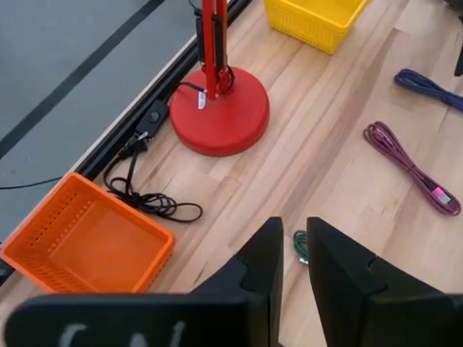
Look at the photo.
Question: Give the depth of the orange basket at pixel <86, 247> relative to the camera.
Answer: 39.6 centimetres

Question: From the wrist camera, does the orange basket at pixel <86, 247> show up left or right of the gripper?
Answer: Left

Question: Figure out the distance from the fingertips to the yellow basket at pixel <316, 20>.
Answer: 44.7 centimetres

Question: In the image seen by the wrist camera, must the arm shift upward or downward to aim at the orange basket at pixel <86, 247>?
Answer: Down

